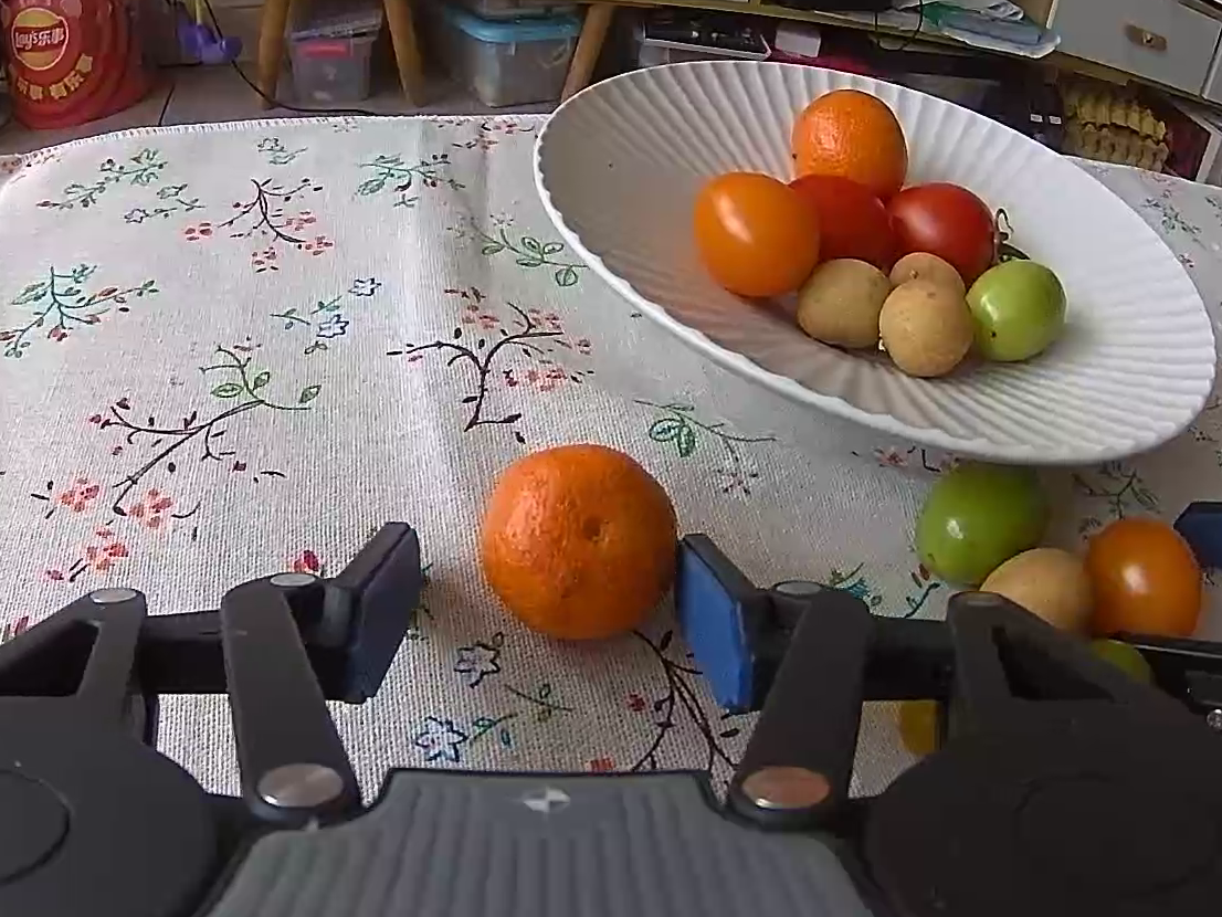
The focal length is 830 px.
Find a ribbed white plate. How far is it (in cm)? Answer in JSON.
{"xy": [622, 161], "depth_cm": 23.8}
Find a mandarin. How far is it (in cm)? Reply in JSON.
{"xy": [579, 526], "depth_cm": 13.9}
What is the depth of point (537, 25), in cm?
107.9
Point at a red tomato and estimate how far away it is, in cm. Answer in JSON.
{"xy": [941, 221], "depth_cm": 22.0}
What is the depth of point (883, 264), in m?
0.22
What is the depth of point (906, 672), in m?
0.09
